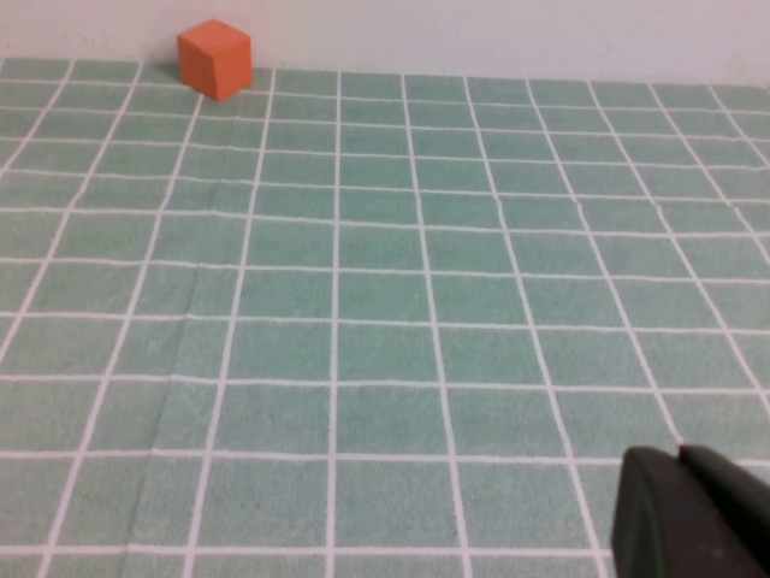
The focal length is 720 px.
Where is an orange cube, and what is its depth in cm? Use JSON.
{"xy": [214, 51], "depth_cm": 49.3}
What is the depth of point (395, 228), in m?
0.417
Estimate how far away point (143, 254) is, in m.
0.377
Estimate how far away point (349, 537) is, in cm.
26.6
